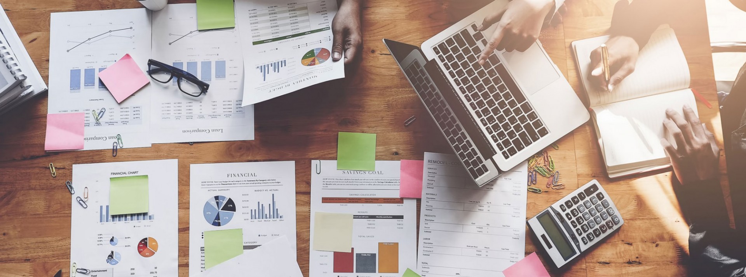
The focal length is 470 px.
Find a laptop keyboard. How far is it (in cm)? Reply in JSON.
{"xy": [491, 92], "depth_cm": 89.8}
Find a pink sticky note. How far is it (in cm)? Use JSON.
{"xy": [123, 78], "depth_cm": 94.1}
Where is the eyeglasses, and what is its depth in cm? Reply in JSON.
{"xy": [180, 77], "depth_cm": 93.3}
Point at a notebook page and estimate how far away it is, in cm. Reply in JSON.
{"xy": [647, 68], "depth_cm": 92.2}
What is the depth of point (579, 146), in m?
0.925
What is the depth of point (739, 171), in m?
0.913
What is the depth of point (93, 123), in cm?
93.6
